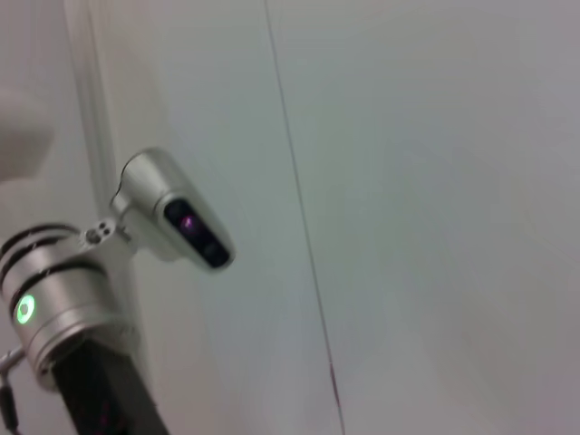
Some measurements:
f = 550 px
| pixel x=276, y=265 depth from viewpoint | 0.720 meters |
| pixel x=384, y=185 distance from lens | 0.547 meters |
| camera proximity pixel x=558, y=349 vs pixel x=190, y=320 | pixel x=558, y=349 |
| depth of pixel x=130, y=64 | 1.032 meters |
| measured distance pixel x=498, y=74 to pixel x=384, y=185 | 0.157 meters |
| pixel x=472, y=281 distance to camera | 0.474 meters |
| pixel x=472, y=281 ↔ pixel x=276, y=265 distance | 0.303 meters |
